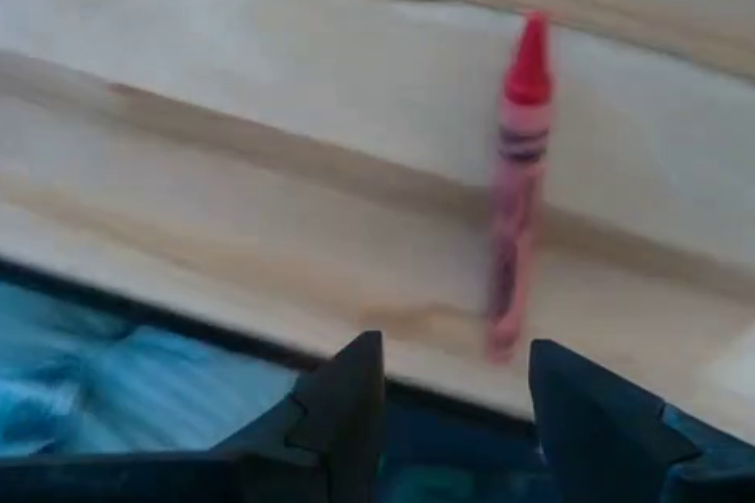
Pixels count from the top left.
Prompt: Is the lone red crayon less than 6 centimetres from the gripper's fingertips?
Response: yes

